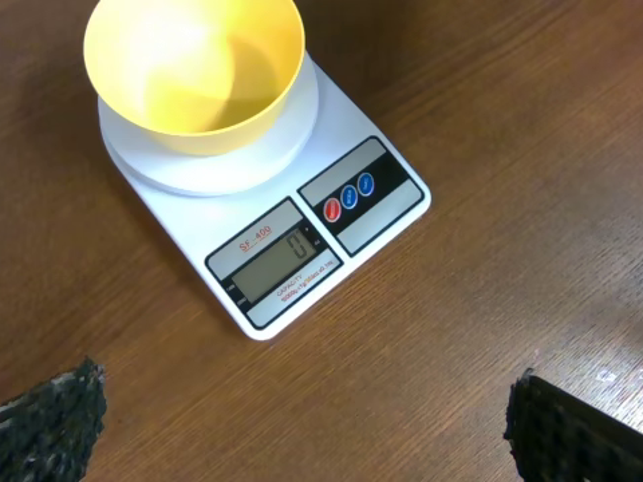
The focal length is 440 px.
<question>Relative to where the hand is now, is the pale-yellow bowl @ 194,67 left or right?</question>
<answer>Left</answer>
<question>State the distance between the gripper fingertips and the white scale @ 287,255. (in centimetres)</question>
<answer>18.0 cm</answer>
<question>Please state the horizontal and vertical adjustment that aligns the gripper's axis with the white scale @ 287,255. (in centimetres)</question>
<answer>Left 1.5 cm / down 5.5 cm</answer>
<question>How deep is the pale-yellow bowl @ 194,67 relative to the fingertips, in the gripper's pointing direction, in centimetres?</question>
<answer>23.2 cm</answer>
